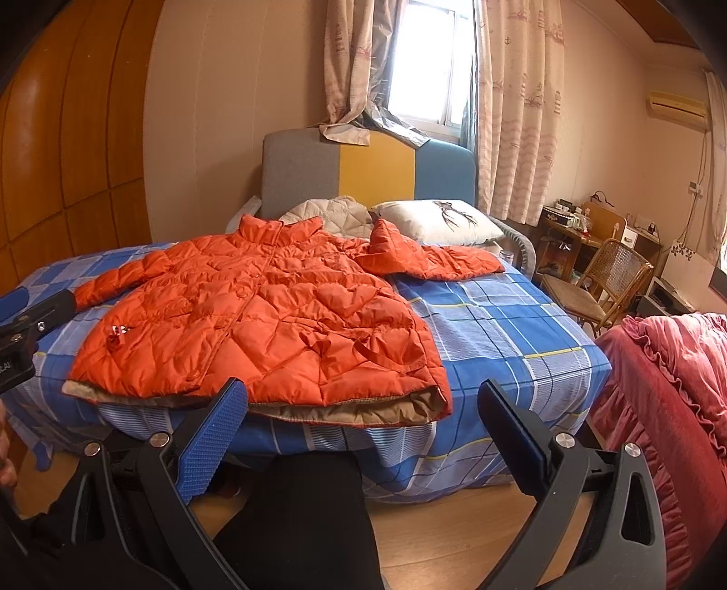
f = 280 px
depth from camera for the deer-print pillow at (x=435, y=223)
No need to be exact. Reply in plain English.
That's 1.04 m.

Tell me the depth offset from point (x=487, y=375) to point (x=495, y=321). No need to be exact. Reply in plain English.
Estimated 0.13 m.

how far away is point (x=550, y=239) from the camera in this shot
No need to be exact. Reply in plain English.
Approximately 1.63 m.

camera to point (x=476, y=272) distance pls
No need to be exact. Reply in plain English.
It's about 0.65 m away.

does point (x=476, y=246) sit further than 0.8 m away from the lens
Yep.

